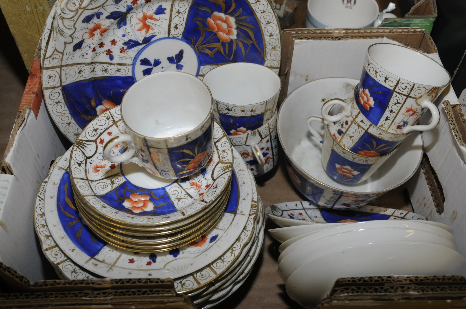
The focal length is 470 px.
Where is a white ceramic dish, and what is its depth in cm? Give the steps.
Pixel: (147, 262)
Opposite edges: (53, 238), (251, 231)
Size in pixels = sqrt((251 - 53)^2 + (238 - 231)^2) = 198 px
Actual size ≈ 18.0 cm
Distance from the camera = focal length * actual size / size in pixels = 470 * 18.0 / 198 = 42.7 cm
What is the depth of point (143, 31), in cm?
52.2
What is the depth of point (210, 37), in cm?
54.5
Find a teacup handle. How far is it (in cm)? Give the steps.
Pixel: (125, 154)
Opposite edges: (105, 144), (142, 164)
Size in pixels = sqrt((142 - 105)^2 + (164 - 144)^2) = 42 px
Actual size ≈ 3.7 cm
Distance from the camera = focal length * actual size / size in pixels = 470 * 3.7 / 42 = 41.4 cm
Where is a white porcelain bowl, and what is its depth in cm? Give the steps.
Pixel: (355, 240)
Opposite edges: (281, 261), (453, 243)
Size in pixels = sqrt((453 - 281)^2 + (261 - 243)^2) = 173 px
Actual size ≈ 14.5 cm
Distance from the camera = focal length * actual size / size in pixels = 470 * 14.5 / 173 = 39.4 cm
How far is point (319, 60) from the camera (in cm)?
58.6
